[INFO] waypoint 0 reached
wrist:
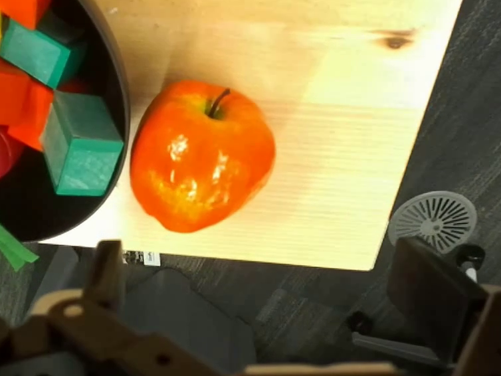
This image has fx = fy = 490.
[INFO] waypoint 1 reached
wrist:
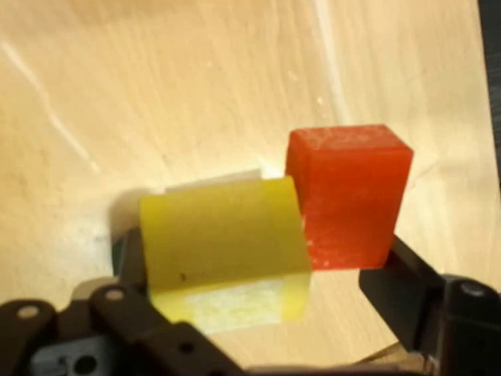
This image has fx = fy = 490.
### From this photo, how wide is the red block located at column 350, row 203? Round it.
3 centimeters

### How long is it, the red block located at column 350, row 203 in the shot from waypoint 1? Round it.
4 centimeters

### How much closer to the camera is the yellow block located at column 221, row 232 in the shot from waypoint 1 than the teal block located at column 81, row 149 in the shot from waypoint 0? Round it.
13 centimeters

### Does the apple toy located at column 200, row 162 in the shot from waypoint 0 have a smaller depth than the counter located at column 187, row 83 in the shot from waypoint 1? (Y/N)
N

